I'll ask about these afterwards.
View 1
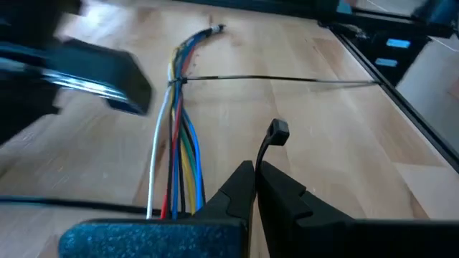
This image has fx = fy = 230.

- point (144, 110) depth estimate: 13.0 cm
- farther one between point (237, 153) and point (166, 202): Point (237, 153)
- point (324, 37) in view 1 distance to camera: 39.7 cm
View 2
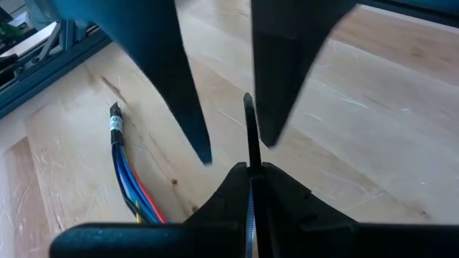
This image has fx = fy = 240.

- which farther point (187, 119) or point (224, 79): Point (224, 79)
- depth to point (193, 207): 15.3 cm
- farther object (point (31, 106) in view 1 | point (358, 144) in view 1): Point (358, 144) in view 1
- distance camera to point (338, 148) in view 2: 14.9 cm
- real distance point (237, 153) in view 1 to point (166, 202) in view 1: 6.1 cm
